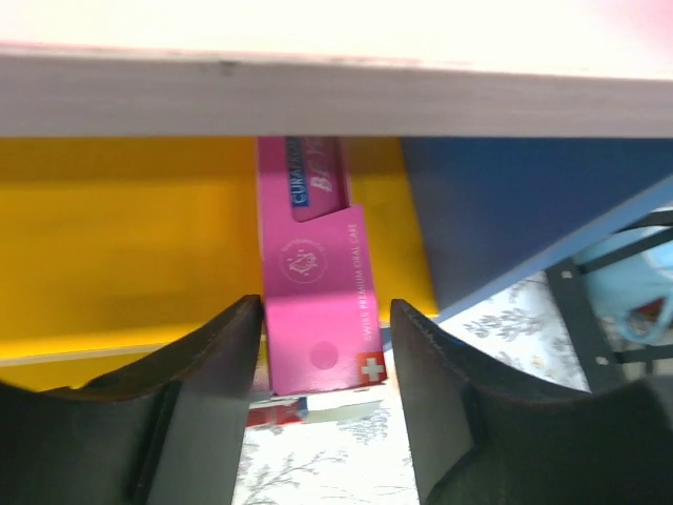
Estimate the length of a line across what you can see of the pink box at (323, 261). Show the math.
Physical size ~ 3.6 cm
Opposite edges: (261, 267), (370, 257)
Size in the image = sqrt((370 - 261)**2 + (267 - 257)**2) = 109 px
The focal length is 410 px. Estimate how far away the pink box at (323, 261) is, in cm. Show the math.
Depth = focal length * physical size / size in the image = 410 * 3.6 / 109 = 13.5 cm
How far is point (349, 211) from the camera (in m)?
0.143
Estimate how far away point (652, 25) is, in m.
0.050
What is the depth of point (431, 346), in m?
0.096
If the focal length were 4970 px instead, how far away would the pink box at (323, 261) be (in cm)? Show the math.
Depth = focal length * physical size / size in the image = 4970 * 3.6 / 109 = 164.1 cm
